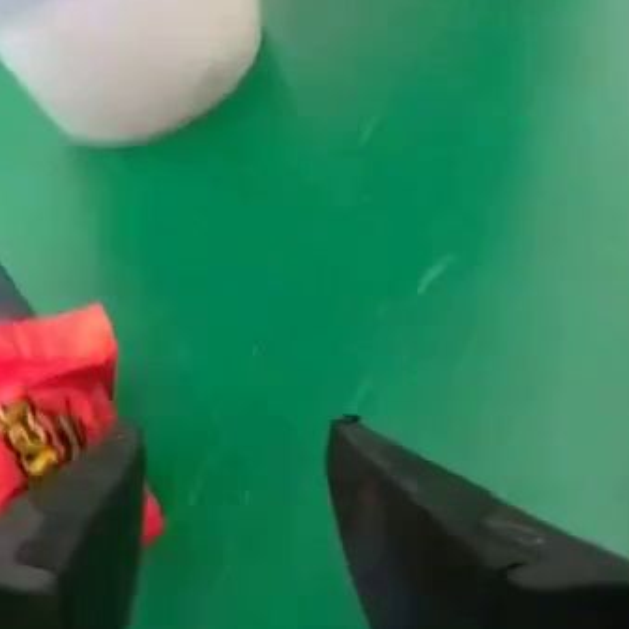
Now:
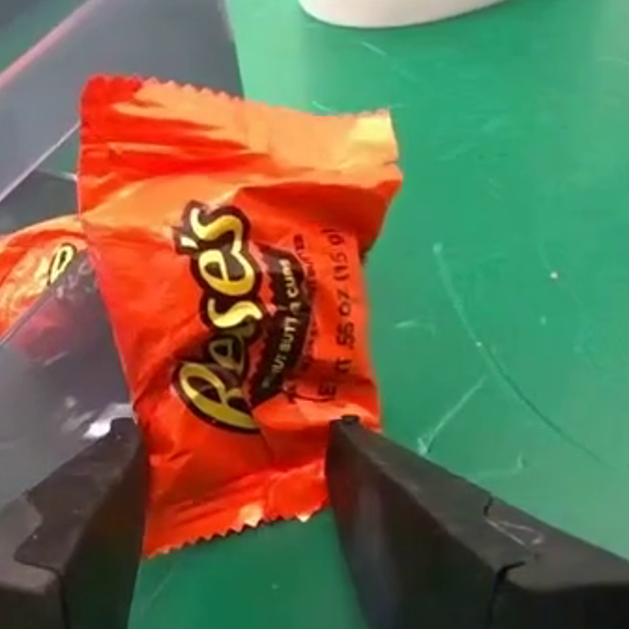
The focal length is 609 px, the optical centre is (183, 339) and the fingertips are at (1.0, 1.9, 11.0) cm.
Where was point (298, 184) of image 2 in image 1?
[58, 371]
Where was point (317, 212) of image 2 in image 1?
[74, 380]
